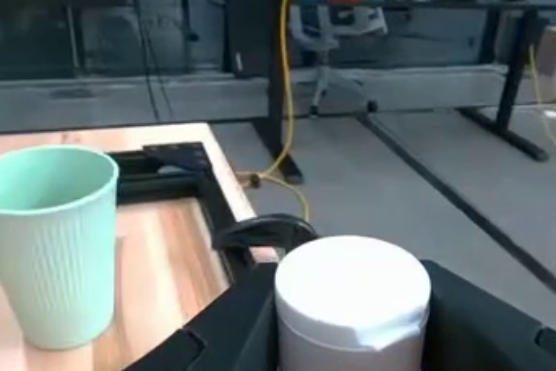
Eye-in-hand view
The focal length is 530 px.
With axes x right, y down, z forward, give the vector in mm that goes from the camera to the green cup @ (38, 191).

(-162, 1, 321)

